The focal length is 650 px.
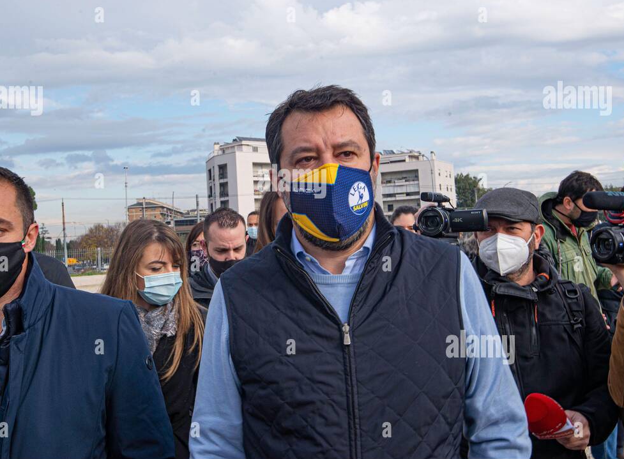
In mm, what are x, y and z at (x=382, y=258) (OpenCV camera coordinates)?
(234, 96, 2149)

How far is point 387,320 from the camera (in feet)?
6.73

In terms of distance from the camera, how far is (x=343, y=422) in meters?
1.96

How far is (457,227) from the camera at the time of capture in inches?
141

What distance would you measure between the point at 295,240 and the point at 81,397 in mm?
988

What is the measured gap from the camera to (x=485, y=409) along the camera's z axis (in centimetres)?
208

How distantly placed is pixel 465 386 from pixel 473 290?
12.2 inches

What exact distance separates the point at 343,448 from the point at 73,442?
3.42 feet

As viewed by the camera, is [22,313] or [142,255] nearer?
[22,313]

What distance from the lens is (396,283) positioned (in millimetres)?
2107

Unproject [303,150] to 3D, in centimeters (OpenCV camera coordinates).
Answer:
(-3, -27, 222)

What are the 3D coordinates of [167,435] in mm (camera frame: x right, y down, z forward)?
(-582, 828, 2615)

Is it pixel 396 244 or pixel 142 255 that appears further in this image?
pixel 142 255

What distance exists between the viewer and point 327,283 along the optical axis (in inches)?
85.5

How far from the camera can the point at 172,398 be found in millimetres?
3525

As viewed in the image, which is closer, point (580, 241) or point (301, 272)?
point (301, 272)

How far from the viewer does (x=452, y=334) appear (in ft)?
6.76

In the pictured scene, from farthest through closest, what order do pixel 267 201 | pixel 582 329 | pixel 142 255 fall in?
pixel 267 201
pixel 142 255
pixel 582 329

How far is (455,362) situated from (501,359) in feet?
0.50

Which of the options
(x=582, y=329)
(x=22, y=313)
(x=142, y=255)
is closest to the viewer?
(x=22, y=313)

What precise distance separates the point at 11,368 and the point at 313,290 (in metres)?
1.15

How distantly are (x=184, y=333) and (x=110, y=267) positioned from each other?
0.72 metres

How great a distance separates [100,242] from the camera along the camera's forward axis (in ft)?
220
